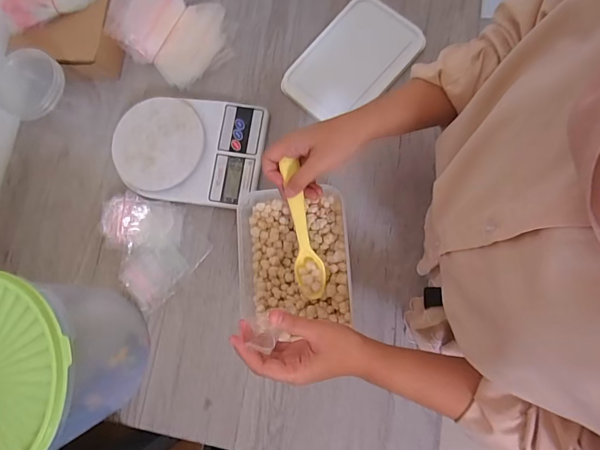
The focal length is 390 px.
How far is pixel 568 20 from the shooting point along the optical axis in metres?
0.25

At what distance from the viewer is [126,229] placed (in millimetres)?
544

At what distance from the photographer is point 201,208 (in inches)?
21.62

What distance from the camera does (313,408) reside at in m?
0.48

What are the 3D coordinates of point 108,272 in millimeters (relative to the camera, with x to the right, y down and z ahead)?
(-280, 70, 562)

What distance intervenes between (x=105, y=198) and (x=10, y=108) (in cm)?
16.7

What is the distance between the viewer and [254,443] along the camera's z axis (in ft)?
1.62

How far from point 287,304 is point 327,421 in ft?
0.49

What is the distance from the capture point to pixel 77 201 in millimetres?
586

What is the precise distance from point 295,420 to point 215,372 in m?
0.12

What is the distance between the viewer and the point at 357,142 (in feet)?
1.22

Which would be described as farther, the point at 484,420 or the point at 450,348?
the point at 450,348

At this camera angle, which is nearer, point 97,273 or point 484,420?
point 484,420

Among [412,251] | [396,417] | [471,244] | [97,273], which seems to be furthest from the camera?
[97,273]

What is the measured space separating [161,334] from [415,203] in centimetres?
38.8

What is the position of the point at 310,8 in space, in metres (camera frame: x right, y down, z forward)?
(0.015, -0.328, 0.584)

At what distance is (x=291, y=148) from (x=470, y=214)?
0.18 metres

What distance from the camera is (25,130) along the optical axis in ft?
1.95

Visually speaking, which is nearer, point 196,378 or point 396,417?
point 396,417

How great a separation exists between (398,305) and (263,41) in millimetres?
430

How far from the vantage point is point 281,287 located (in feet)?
1.57

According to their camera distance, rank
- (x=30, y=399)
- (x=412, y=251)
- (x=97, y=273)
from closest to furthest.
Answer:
(x=30, y=399) → (x=412, y=251) → (x=97, y=273)

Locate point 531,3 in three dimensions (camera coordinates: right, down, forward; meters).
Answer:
(0.211, -0.202, 0.352)
